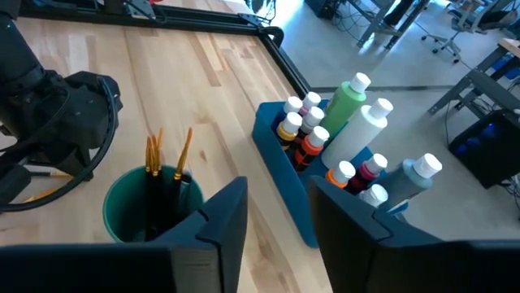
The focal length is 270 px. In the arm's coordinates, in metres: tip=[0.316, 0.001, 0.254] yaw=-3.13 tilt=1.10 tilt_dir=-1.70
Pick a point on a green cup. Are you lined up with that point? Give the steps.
Green cup: pixel (125, 200)
Where the gripper would land if lowered vertically: below the picture
Offset right in the picture: about -0.098 m
Offset up in the picture: about 0.069 m
Picture right, in the arm's axes = (cos(yaw), sin(yaw)) = (cos(-3.13), sin(-3.13)) = (-1.000, -0.012)
Picture up, in the arm's axes = (-sin(yaw), cos(yaw)) = (0.012, -1.000)
Move = offset right * picture right + offset up * picture up = -0.098 * (-1.000, -0.012) + 0.069 * (0.012, -1.000) = (0.099, -0.068) m
Target = tip + move = (0.316, 0.001) + (0.099, -0.068) = (0.415, -0.067) m
Length of the move = sqrt(0.099^2 + (-0.068)^2) = 0.120 m
Lined up (within 0.02 m)? 0.120 >= 0.02, so no
